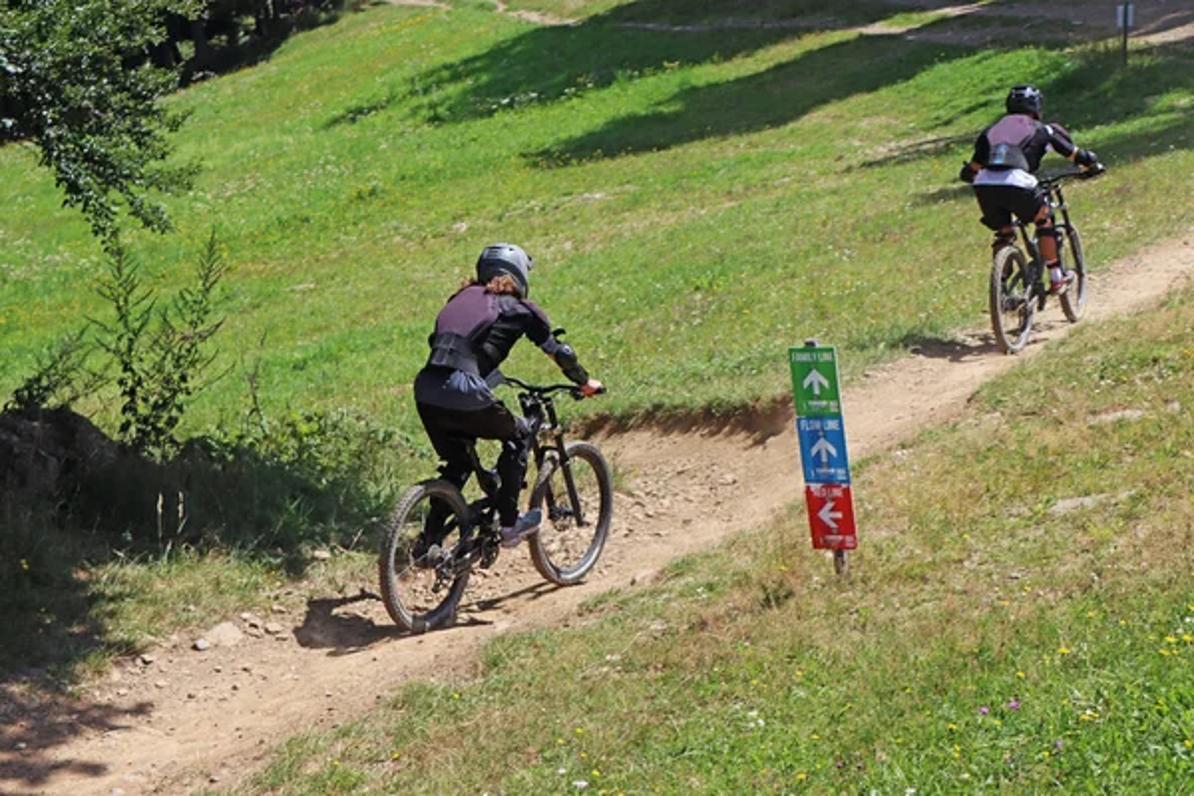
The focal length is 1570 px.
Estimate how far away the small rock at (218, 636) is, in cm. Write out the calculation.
Edge pixels: (193, 642), (244, 634)
Real size ≈ 31.0 cm
Size in the image = √((244 − 193)² + (642 − 634)²) = 52 px
Distance = focal length × real size ÷ size in the image = 1570 × 31.0 ÷ 52 = 936.0 cm
